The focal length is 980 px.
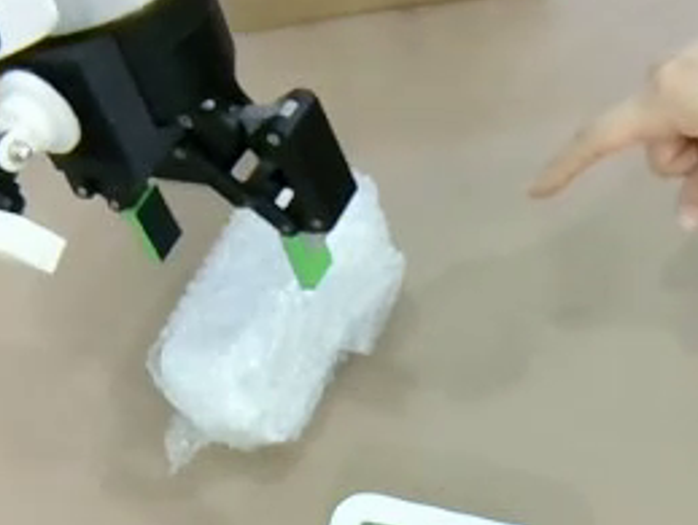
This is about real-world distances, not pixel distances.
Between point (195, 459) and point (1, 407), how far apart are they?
0.134 m

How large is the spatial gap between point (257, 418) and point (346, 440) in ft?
0.226

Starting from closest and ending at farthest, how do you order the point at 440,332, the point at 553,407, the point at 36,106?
the point at 36,106 < the point at 553,407 < the point at 440,332

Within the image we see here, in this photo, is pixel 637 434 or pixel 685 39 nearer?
pixel 637 434

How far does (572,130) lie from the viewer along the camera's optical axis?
64.2 cm

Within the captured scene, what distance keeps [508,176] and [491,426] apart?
17.9 cm

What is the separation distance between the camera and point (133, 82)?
37.1 cm

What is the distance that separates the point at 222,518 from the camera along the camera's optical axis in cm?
50.9

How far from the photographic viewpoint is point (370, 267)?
518 millimetres

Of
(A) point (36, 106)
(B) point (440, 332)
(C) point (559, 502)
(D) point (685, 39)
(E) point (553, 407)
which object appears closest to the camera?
(A) point (36, 106)

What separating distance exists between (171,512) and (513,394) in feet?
0.653

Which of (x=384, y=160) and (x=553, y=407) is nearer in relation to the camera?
(x=553, y=407)

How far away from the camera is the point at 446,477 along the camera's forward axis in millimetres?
506

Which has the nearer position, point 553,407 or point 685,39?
point 553,407

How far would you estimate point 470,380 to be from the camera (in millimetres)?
540

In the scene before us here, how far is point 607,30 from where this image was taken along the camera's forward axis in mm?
699

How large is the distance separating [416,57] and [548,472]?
331 millimetres

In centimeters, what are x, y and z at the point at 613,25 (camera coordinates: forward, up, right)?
(70.1, 18.1, 19.2)

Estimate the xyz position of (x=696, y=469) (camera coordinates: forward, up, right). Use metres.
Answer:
(0.490, -0.108, 0.185)

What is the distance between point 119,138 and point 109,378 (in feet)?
0.767

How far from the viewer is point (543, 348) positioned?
0.545 meters

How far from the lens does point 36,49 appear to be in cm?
35.8

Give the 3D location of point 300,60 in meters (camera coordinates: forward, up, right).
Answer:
(0.712, 0.149, -0.037)
